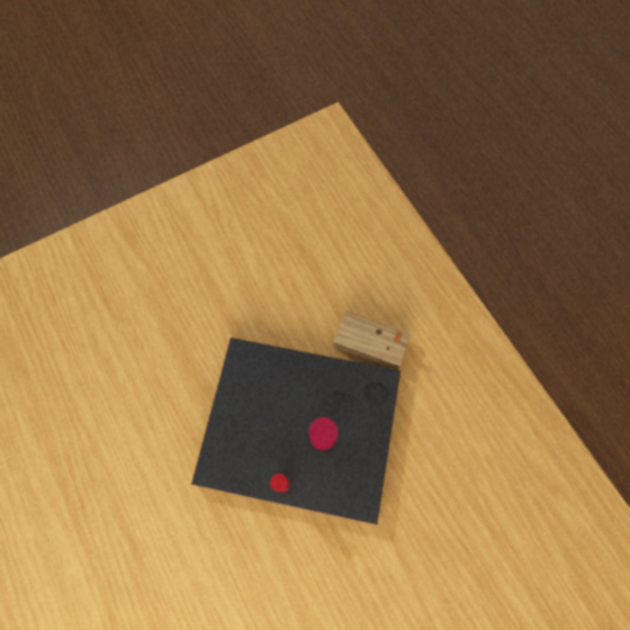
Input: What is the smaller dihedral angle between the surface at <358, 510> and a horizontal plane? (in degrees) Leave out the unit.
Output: 0
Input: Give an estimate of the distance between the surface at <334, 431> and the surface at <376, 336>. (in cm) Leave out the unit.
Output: 13
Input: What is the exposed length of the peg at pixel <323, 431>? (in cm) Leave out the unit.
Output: 4
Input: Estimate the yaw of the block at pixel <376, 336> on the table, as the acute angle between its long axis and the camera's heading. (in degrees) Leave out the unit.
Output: 68
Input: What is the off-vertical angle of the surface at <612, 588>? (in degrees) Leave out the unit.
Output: 90
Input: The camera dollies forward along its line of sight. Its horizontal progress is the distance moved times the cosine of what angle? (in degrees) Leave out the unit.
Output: 71
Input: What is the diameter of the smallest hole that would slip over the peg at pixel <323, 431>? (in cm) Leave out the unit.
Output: 3
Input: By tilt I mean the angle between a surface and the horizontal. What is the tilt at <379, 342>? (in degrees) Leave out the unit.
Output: 1
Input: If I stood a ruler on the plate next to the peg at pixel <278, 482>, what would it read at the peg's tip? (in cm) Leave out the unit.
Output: 6
